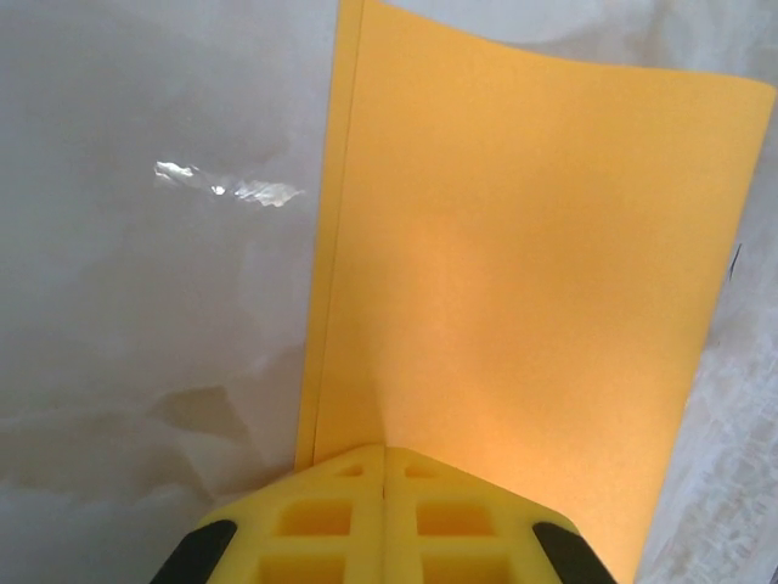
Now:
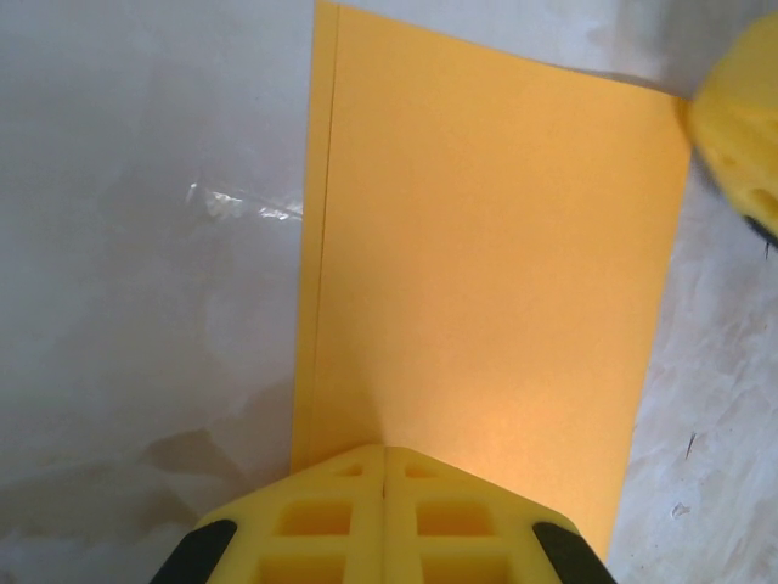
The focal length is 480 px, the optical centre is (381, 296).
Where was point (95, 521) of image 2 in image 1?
[96, 476]
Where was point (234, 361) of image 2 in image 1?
[261, 317]
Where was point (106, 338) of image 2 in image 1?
[136, 275]
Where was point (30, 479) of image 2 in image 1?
[34, 424]
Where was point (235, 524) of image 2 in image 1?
on the gripper
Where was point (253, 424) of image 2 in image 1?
[270, 385]
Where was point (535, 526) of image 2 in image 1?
on the gripper
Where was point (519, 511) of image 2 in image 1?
on the gripper
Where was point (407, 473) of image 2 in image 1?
on the gripper
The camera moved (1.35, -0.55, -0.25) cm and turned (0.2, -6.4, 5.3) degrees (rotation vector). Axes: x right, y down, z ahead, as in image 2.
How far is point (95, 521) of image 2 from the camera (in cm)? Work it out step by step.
Same point in image 1: (96, 476)
Lens distortion: small
With the camera's turn undone = (96, 476) rotated by (-0.2, 6.4, -5.3) degrees = (180, 490)
Disparity in x = 180 - 95 = 85 px
Pixels from centre = 180 - 381 = -201 px
Depth = (focal length * move right - pixels from centre * move ahead) / disparity = (480 * 1.35 - (-201) * (-0.25)) / 85 = (648 - 50.25) / 85 = 597.75 / 85 = 7.0 cm
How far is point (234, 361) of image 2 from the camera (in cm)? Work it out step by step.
Same point in image 1: (261, 317)
Lens distortion: small
With the camera's turn undone = (261, 317) rotated by (-0.2, 6.4, -5.3) degrees = (319, 327)
Disparity in x = 319 - 234 = 85 px
Pixels from centre = 319 - 381 = -62 px
Depth = (focal length * move right - pixels from centre * move ahead) / disparity = (480 * 1.35 - (-62) * (-0.25)) / 85 = (648 - 15.5) / 85 = 632.5 / 85 = 7.4 cm
